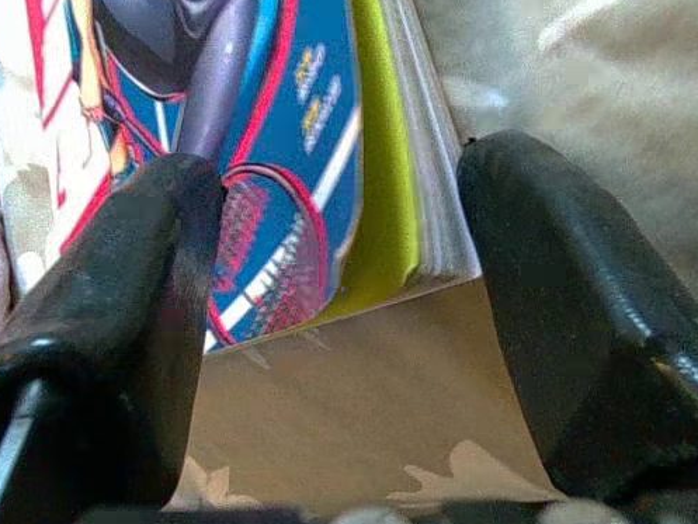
Prompt: How much farther from the camera is the point at x=406, y=368 than the point at x=267, y=218? Round it.
Response: About 1 inch

Prompt: What's the camera's distance to the point at x=38, y=80? Round it.
Response: About 8 inches

Prompt: Does the point at x=131, y=210 lie beyond 1 inch of the camera?
Response: Yes

Prompt: Of the point at x=351, y=468 and the point at x=393, y=169, which lies nearer to the camera?
Response: The point at x=393, y=169

Prompt: How far from the camera would you say the point at x=125, y=30 is? Round it.
Response: About 6 inches

Prompt: Calculate the distance from the point at x=351, y=468 to the point at x=131, y=210. Round it.
Response: About 5 inches

Prompt: What is the direct line distance between the point at x=38, y=80 and the point at x=267, y=218? Round it.
Response: About 6 inches

